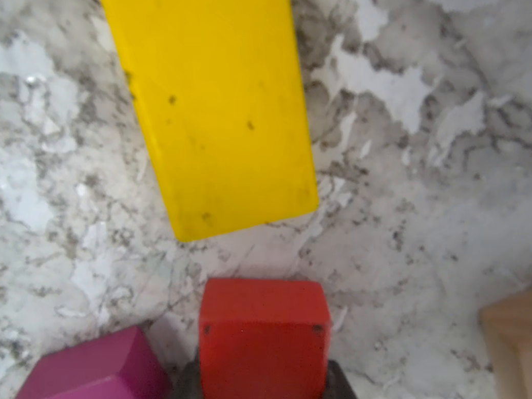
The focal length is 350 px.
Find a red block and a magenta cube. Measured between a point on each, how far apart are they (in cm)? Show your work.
Red block: at (265, 322), depth ≈ 7.5 cm
Magenta cube: at (94, 390), depth ≈ 8.0 cm
Difference in the image plane ≈ 4.3 cm
Depth difference = 8.0 - 7.5 = 0.5 cm
Total distance = √(difference in the image plane² + depth difference²) = √(4.3² + 0.5²) = 4.3 cm
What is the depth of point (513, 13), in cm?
7.2
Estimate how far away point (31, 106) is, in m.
0.073
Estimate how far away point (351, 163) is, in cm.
8.1
